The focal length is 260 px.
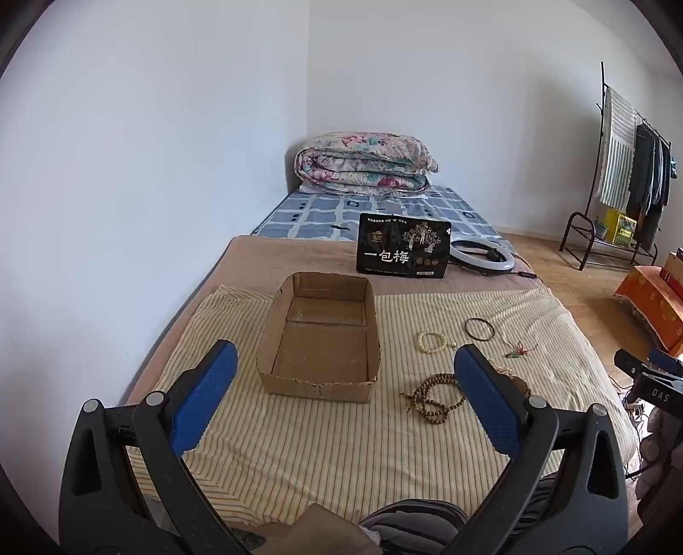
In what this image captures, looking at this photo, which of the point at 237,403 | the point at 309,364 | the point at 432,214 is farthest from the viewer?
the point at 432,214

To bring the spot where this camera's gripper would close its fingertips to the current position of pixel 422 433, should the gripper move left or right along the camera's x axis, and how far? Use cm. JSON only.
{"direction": "right", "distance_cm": 11.3}

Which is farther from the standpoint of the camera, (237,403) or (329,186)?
(329,186)

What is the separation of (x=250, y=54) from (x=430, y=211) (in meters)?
1.014

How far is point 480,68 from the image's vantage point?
48.96 inches

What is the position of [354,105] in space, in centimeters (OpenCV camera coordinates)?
(8.0, -108.3, 149.9)

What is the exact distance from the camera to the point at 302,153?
1.198 metres

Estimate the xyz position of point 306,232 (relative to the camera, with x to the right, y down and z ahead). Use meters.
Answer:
(-0.126, -0.128, 0.899)

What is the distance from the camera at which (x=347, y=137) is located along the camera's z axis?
47.87 inches

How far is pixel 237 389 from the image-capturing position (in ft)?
1.184

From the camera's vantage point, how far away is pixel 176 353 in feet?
1.314

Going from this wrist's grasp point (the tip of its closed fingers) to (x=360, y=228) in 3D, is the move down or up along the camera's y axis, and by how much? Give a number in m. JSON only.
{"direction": "up", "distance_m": 0.134}

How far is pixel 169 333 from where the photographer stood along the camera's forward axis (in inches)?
17.25

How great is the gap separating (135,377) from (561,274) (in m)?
2.111

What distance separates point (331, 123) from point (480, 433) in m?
1.788

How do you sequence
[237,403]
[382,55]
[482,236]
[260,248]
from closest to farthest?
[237,403]
[260,248]
[482,236]
[382,55]

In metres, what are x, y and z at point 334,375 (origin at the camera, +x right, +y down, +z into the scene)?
(-0.013, 0.168, 0.394)

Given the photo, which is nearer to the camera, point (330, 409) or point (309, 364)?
point (330, 409)

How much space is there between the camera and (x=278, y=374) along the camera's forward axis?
0.387 m

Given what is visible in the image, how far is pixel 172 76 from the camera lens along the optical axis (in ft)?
1.109

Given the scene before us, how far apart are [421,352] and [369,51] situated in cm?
178.8

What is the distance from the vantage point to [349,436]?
0.309 metres

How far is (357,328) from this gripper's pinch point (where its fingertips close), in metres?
0.368

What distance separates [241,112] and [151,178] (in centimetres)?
45.8

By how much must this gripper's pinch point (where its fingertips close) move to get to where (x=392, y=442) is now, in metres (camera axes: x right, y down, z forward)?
(0.068, 0.202, 0.170)

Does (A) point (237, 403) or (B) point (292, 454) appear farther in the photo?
(A) point (237, 403)

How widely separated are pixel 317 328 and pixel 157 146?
477 mm
